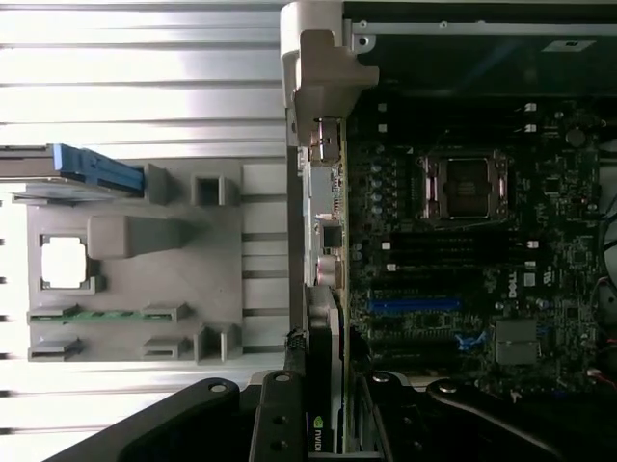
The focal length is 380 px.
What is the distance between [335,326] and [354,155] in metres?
0.273

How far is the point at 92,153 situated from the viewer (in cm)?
26.4

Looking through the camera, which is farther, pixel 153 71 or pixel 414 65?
pixel 153 71

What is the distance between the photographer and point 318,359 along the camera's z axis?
0.433ft

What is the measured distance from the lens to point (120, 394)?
1.301ft

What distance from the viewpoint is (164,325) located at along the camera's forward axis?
15.37 inches

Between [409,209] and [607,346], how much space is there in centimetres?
25.1

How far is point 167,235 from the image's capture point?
0.351 m

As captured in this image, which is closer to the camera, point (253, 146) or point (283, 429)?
point (283, 429)

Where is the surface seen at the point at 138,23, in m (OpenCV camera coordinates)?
(-0.175, -0.220, 0.389)

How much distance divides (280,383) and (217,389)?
0.055 feet

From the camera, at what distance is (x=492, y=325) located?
1.261 feet

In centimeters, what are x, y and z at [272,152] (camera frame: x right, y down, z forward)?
(-3.7, -8.7, 39.7)

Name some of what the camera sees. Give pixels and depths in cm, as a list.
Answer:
- gpu (324,371): 13.1 cm

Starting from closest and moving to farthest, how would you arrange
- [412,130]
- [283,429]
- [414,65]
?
[283,429] < [414,65] < [412,130]

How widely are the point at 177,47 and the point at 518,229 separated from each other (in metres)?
0.398

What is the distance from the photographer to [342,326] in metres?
0.138

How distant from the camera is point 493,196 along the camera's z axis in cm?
38.0
